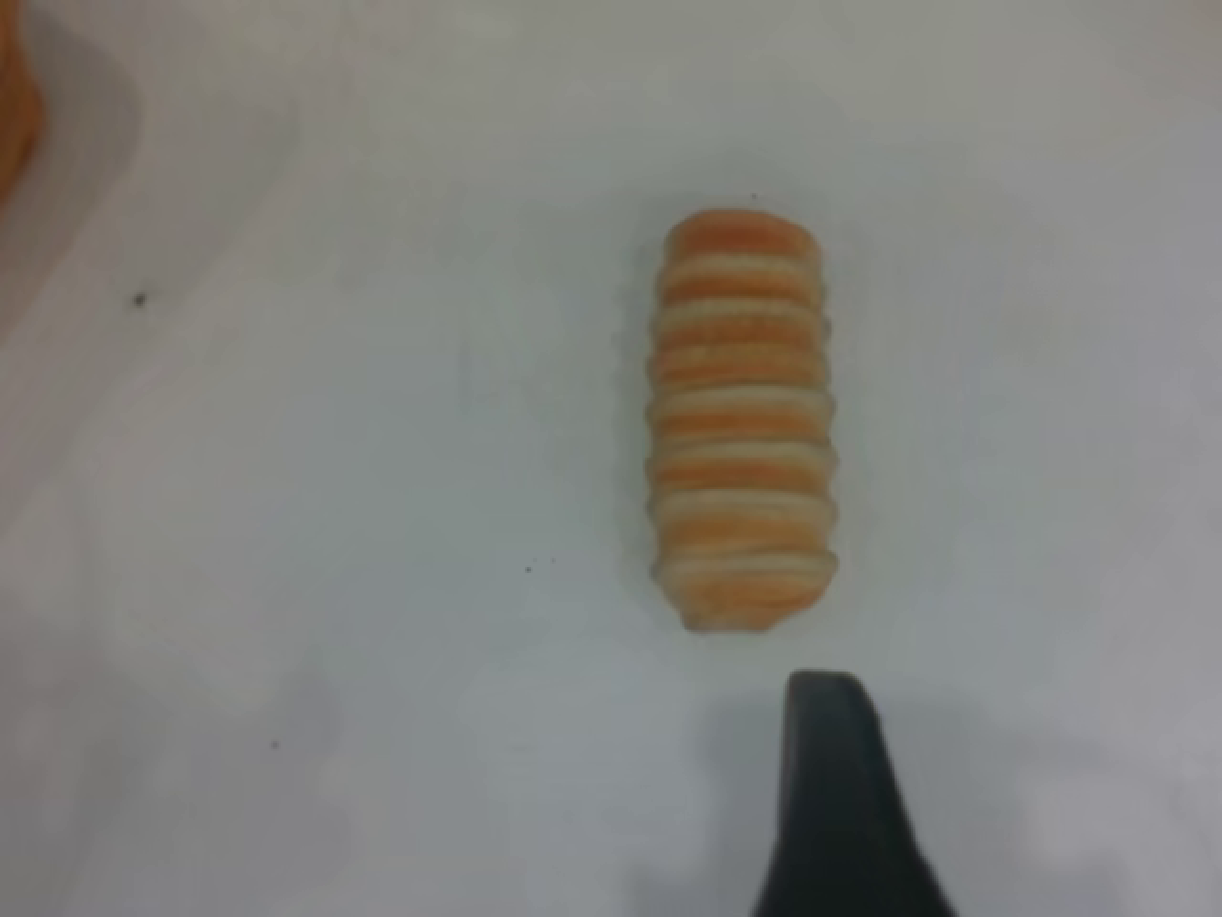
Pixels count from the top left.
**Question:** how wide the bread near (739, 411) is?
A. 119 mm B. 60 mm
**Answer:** B.

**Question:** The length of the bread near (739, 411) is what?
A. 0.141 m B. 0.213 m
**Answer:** A.

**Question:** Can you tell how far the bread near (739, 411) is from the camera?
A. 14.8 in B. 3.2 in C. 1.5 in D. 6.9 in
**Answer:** A.

